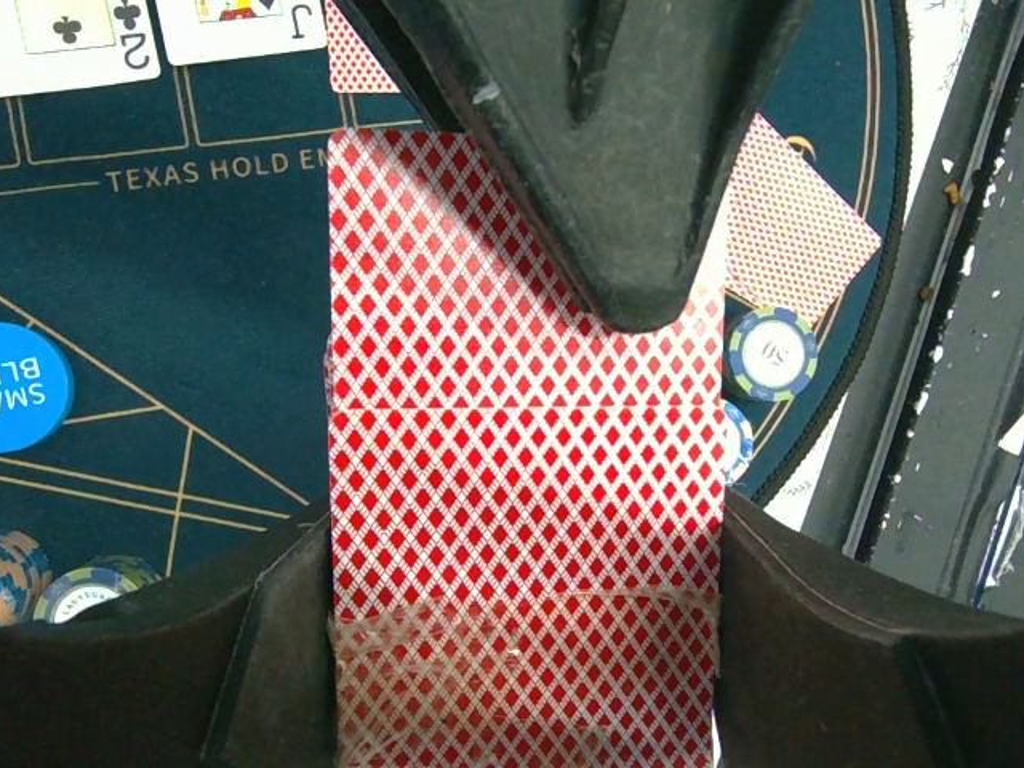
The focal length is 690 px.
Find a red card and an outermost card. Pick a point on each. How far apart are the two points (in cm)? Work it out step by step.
Red card: at (802, 240), depth ≈ 31.4 cm
Outermost card: at (218, 31), depth ≈ 27.7 cm
Offset across the image ≈ 26.2 cm
Depth offset = 31.4 - 27.7 = 3.7 cm
Distance = √(offset across the image² + depth offset²) = √(26.2² + 3.7²) = 26.5 cm
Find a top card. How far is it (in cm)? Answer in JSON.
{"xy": [63, 44], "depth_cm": 26.8}
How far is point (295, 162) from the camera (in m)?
0.282
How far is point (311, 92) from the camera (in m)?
0.282
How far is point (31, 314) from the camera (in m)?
0.267
